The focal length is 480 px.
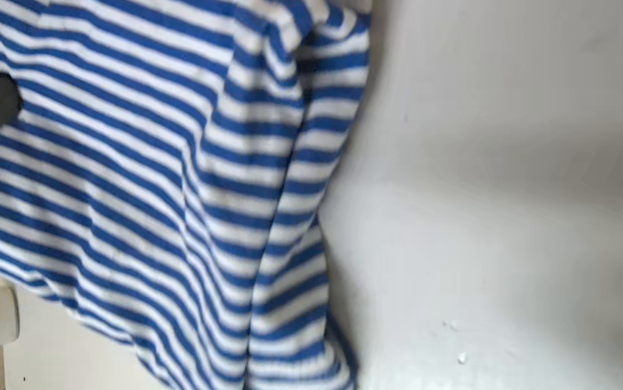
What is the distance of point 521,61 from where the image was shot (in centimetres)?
11.9

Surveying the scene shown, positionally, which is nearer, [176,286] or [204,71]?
[204,71]

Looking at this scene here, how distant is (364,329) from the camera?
15.7cm

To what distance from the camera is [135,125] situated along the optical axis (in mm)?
183

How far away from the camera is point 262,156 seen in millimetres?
149

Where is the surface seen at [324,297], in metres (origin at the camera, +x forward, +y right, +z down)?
(0.162, 0.004, 0.032)

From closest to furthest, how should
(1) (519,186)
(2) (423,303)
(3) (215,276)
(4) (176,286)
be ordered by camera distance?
(1) (519,186) < (2) (423,303) < (3) (215,276) < (4) (176,286)

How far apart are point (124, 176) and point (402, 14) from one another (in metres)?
0.123

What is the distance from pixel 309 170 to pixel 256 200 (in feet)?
0.062

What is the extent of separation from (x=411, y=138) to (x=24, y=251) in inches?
6.86

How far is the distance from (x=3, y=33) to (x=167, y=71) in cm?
9.0

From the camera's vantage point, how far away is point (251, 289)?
0.159 m

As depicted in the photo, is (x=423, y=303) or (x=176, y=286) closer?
(x=423, y=303)

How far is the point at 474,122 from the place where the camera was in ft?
0.416

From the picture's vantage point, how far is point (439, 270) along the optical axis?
137 millimetres

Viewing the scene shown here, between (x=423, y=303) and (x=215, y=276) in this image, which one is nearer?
(x=423, y=303)

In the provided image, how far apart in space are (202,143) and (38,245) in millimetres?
109

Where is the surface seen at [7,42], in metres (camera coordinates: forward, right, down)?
(0.197, -0.132, -0.062)

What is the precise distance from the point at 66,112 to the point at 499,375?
184 mm

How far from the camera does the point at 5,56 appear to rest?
0.201m

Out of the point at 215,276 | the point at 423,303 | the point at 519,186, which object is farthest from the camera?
the point at 215,276

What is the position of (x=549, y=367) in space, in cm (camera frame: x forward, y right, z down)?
(11.9, 5.5, 3.8)

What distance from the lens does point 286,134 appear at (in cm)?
14.9
